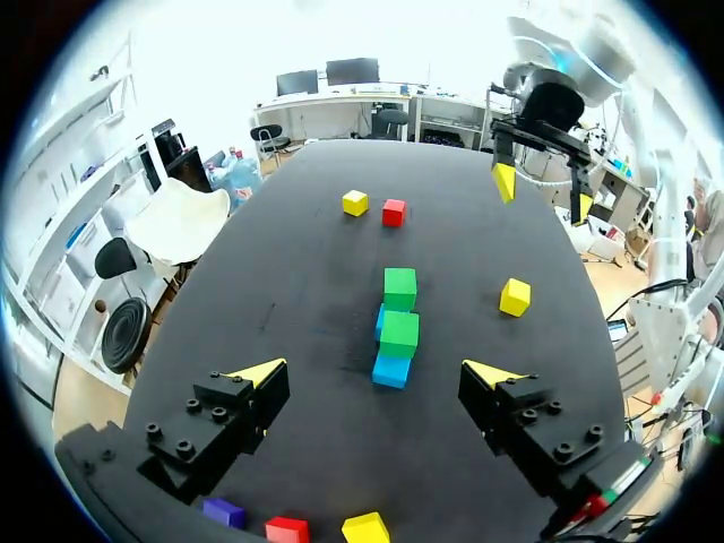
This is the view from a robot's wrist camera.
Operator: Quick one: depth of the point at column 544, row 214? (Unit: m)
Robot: 0.415
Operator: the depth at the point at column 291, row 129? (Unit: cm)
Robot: 281.0
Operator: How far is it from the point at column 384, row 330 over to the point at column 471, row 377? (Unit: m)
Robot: 0.110
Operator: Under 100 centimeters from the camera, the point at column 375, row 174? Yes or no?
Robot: yes
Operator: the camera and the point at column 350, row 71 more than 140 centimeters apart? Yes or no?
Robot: yes
